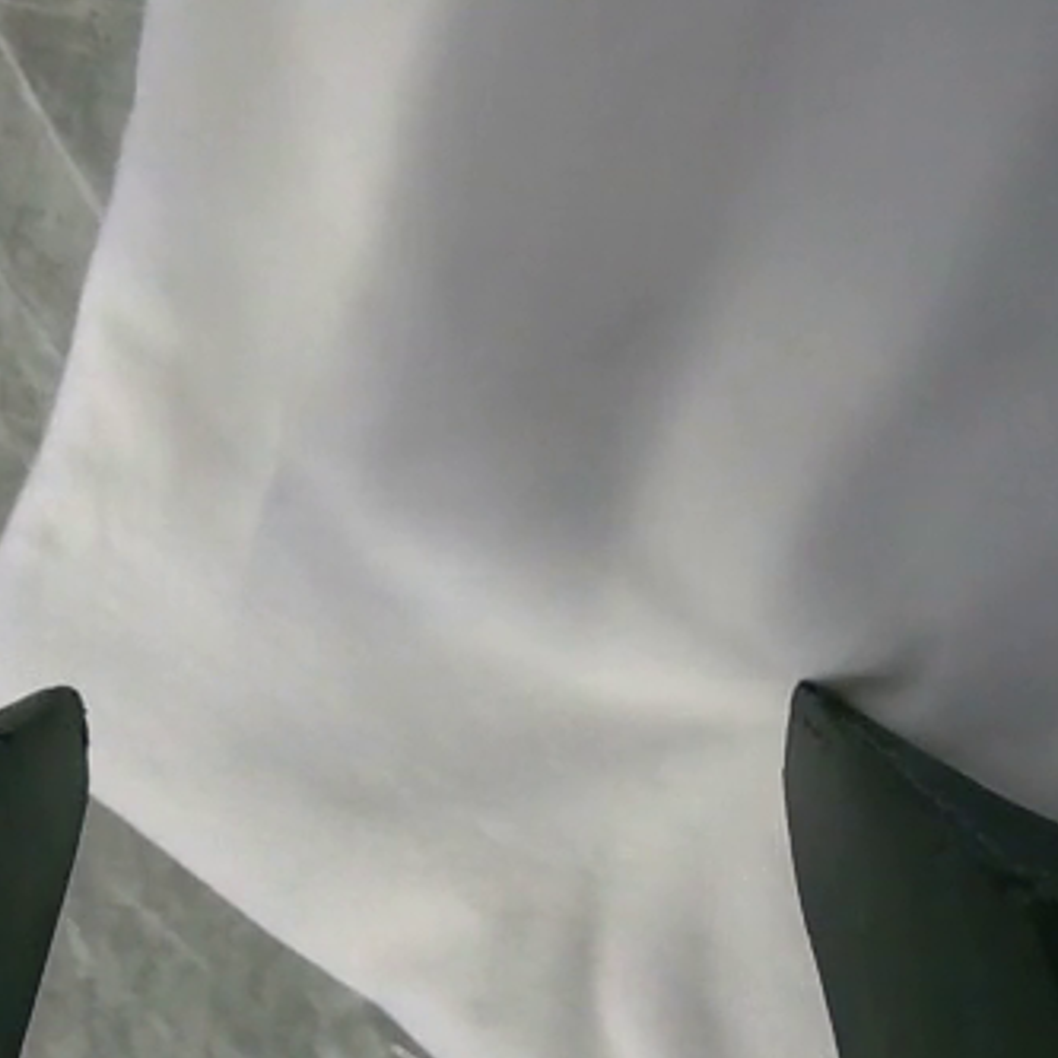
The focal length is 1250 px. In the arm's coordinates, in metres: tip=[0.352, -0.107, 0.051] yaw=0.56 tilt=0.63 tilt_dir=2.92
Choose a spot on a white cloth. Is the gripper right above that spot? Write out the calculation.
White cloth: pixel (697, 258)
Where the gripper would land: (480, 673)
Error right in the picture ~ 0.023 m
Error up in the picture ~ 0.053 m
Picture right, in the arm's axes = (cos(yaw), sin(yaw)) = (cos(0.56), sin(0.56)) = (0.847, 0.531)
Picture up, in the arm's axes = (-sin(yaw), cos(yaw)) = (-0.531, 0.847)
Move = error right * picture right + error up * picture up = 0.023 * (0.847, 0.531) + 0.053 * (-0.531, 0.847) = (-0.009, 0.057) m
New position = tip + move = (0.352, -0.107) + (-0.009, 0.057) = (0.343, -0.050) m
Length of the move = sqrt((-0.009)**2 + 0.057**2) = 0.058 m
Lined up (within 0.02 m)? 0.058 >= 0.02, so no
